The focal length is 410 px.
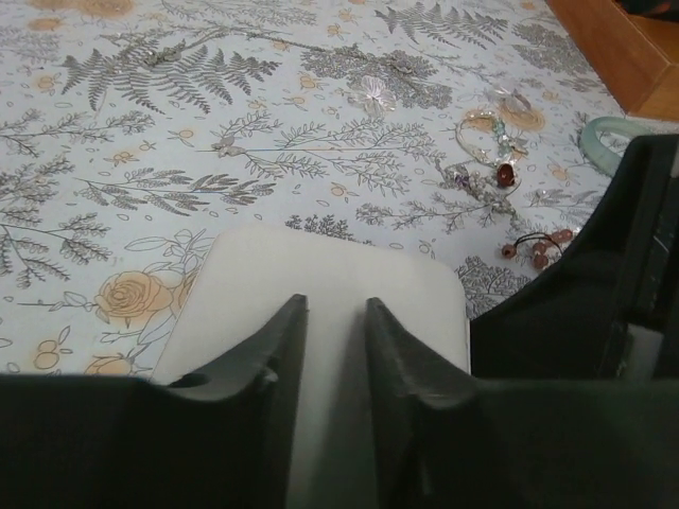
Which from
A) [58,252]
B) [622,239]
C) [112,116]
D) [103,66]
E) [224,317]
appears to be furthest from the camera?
[103,66]

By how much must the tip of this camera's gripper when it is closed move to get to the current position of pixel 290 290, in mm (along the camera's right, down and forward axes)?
(-15, -7, 4)

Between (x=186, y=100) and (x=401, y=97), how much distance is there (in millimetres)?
165

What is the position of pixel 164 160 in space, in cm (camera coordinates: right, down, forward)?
(-10.9, -6.1, 25.2)

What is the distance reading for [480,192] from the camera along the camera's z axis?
0.275m

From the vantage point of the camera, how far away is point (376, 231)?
9.55 inches

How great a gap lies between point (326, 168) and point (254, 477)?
22.6 cm

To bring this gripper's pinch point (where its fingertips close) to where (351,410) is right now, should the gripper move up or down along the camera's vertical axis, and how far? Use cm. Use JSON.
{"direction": "down", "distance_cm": 2.9}

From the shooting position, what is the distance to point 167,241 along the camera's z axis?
21.7cm

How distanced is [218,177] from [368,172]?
0.096 meters

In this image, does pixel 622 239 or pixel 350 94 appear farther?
pixel 350 94

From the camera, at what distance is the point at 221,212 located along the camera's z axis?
9.22 inches

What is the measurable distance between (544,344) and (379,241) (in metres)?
0.115

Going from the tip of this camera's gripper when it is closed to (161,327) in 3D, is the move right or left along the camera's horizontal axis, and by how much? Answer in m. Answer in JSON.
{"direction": "left", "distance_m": 0.079}

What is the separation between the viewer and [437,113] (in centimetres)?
32.6

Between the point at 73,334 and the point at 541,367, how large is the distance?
0.631 feet

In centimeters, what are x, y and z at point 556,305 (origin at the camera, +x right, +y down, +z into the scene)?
(7.3, 1.6, 14.0)

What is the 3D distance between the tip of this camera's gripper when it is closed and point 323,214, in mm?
106

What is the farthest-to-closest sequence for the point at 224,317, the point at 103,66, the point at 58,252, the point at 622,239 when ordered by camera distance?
the point at 103,66
the point at 58,252
the point at 224,317
the point at 622,239

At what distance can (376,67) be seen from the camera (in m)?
0.354

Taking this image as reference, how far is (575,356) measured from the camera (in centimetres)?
13.3

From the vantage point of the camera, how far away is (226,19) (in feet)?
1.199

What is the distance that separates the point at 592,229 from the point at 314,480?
110mm

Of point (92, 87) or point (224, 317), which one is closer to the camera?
point (224, 317)

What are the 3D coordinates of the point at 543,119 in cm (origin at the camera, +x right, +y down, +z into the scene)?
(17.0, -11.9, 34.4)

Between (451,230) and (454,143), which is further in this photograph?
(454,143)

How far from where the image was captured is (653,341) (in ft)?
0.322
